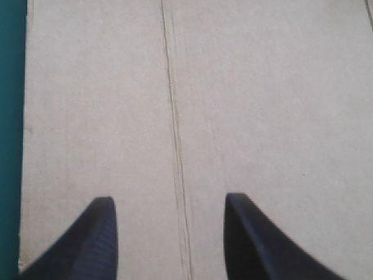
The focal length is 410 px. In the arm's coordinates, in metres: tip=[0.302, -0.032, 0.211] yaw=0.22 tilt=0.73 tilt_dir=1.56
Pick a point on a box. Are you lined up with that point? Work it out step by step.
Box: at (260, 88)
Going straight down, the gripper lands at: (126, 245)
Error right in the image ≈ 0.099 m
Error up in the image ≈ 0.108 m
Image right, in the arm's axes = (cos(yaw), sin(yaw)) = (cos(0.22), sin(0.22)) = (0.976, 0.218)
Image up, in the arm's axes = (-sin(yaw), cos(yaw)) = (-0.218, 0.976)
Move = error right × image right + error up × image up = 0.099 × (0.976, 0.218) + 0.108 × (-0.218, 0.976) = (0.073, 0.127) m
Target = tip + move = (0.302, -0.032) + (0.073, 0.127) = (0.375, 0.095) m
Distance to move = √(0.073² + 0.127²) = 0.146 m
Lined up (within 0.02 m)? 0.146 ≥ 0.02, so no
